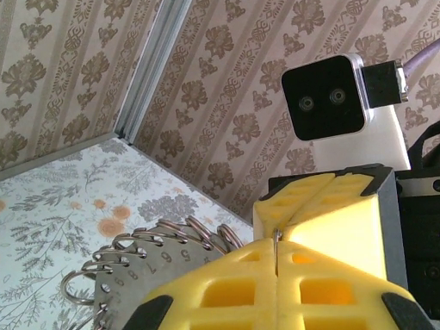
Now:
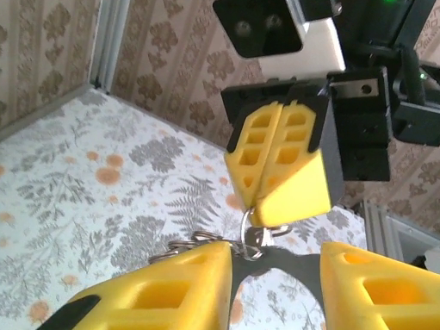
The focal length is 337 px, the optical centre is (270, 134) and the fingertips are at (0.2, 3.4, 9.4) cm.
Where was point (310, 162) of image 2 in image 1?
[362, 202]
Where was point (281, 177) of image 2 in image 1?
[320, 211]
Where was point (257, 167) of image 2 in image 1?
[292, 207]
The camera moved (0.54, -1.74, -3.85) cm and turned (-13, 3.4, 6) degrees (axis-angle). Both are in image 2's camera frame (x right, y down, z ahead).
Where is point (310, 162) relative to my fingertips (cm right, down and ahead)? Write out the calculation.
Match in image 1: (362, 202)
Lens distortion: small
With the camera's turn undone = (362, 202) rotated by (13, -3.4, -6) degrees = (342, 116)
Shift in y = 116 - 162 = -46 px
Pixels from centre = 116 - 134 = -18 px
Depth = (focal length × move down - pixels from centre × move ahead) / shift = (337 × (-1.74) - (-18) × (-3.85)) / (-46) = (-586.38 - 69.3) / (-46) = -655.68 / (-46) = 14.3 cm
Right of the camera = (x - centre x) × depth / focal length = (310 - 270) × 14.3 / 337 = 1.7 cm
Down from the camera = (y - centre y) × depth / focal length = (162 - 134) × 14.3 / 337 = 1.2 cm
Offset = (right, down, depth) - fingertips = (1.7, 1.2, 14.3) - (0.2, 3.4, 9.4) = (1.5, -2.2, 4.9) cm
Between the fingers? no
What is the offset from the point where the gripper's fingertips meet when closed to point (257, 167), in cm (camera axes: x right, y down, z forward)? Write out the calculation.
Match in image 1: (292, 207)
Lens distortion: small
With the camera's turn undone = (292, 207) rotated by (13, -3.4, -6) degrees = (275, 128)
Shift in y = 128 - 167 = -39 px
Pixels from centre = 128 - 134 = -6 px
Depth = (focal length × move down - pixels from centre × move ahead) / shift = (337 × (-1.74) - (-6) × (-3.85)) / (-39) = (-586.38 - 23.1) / (-39) = -609.48 / (-39) = 15.6 cm
Right of the camera = (x - centre x) × depth / focal length = (257 - 270) × 15.6 / 337 = -0.6 cm
Down from the camera = (y - centre y) × depth / focal length = (167 - 134) × 15.6 / 337 = 1.5 cm
Offset = (right, down, depth) - fingertips = (-0.6, 1.5, 15.6) - (0.2, 3.4, 9.4) = (-0.8, -1.9, 6.2) cm
Between the fingers? no
